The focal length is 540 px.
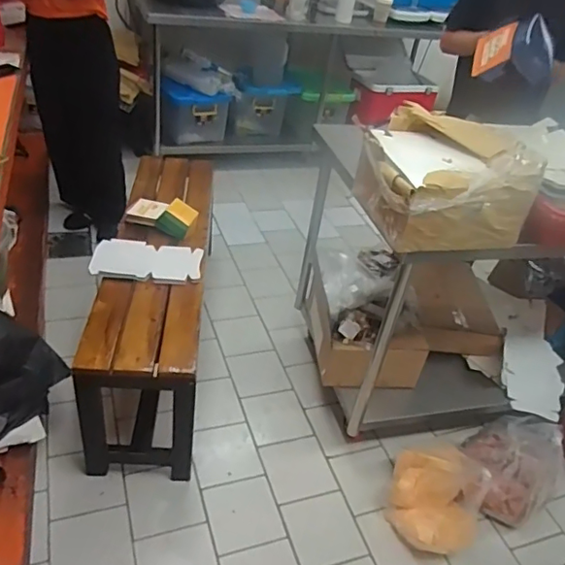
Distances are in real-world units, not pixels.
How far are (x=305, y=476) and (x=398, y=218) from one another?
34.88 inches

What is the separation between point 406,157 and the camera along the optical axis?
1.220 m

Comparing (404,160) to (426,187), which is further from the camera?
(404,160)

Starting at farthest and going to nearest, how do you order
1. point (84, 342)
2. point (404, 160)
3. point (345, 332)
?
point (345, 332)
point (84, 342)
point (404, 160)

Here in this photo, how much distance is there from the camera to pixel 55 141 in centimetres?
229.1

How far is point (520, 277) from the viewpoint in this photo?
2067 mm

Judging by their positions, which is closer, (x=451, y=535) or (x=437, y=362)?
(x=451, y=535)

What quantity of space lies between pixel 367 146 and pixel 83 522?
1.222 metres

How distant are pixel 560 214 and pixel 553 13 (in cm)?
87.8

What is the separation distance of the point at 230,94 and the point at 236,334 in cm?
137.5

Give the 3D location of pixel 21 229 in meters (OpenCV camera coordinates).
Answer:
(-1.022, -0.207, 2.133)

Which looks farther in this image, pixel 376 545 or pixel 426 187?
pixel 376 545

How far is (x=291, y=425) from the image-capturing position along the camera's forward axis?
178.1 cm

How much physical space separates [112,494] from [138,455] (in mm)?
125

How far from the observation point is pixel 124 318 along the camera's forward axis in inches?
57.12

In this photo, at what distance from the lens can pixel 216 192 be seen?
2.880 metres

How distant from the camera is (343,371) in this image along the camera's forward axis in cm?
163.2

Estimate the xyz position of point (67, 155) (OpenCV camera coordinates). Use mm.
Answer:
(-927, -546, 2345)

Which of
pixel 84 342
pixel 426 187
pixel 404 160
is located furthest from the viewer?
pixel 84 342

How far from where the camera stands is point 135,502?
5.122 ft

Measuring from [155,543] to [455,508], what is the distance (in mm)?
819

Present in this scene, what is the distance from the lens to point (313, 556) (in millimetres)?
1470

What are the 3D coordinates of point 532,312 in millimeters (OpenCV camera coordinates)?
(931, 110, 2026)
